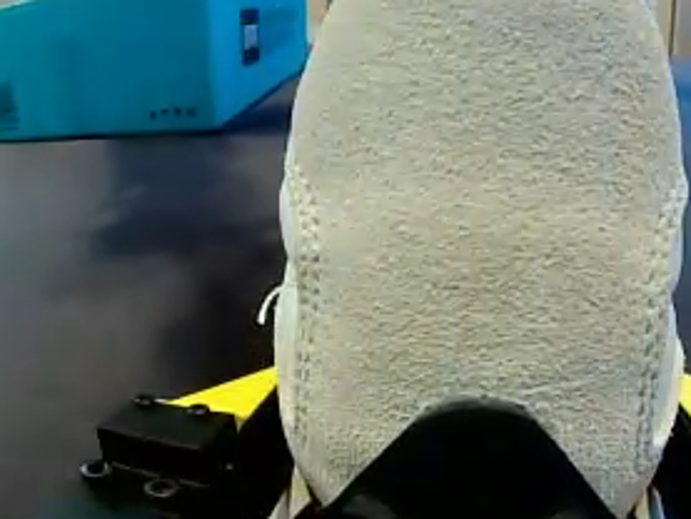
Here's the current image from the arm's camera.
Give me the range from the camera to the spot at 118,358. 18.4 cm
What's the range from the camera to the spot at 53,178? 37.0 cm
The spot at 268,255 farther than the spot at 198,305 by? 3.5 cm
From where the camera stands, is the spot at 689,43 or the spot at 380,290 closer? The spot at 380,290
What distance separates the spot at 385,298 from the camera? 7.8 cm
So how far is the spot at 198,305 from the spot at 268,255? 4.8 cm
